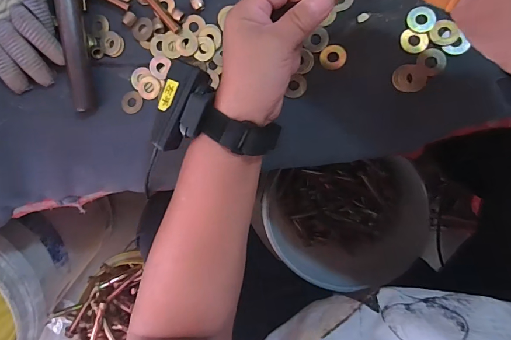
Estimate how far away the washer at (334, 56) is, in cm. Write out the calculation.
Opposite edges: (319, 57), (347, 57)
Real size ≈ 2.7 cm
Size in pixels = 347 - 319 = 28 px
Focal length ≈ 350 px
Depth = focal length × real size / size in pixels = 350 × 2.7 / 28 = 33.8 cm
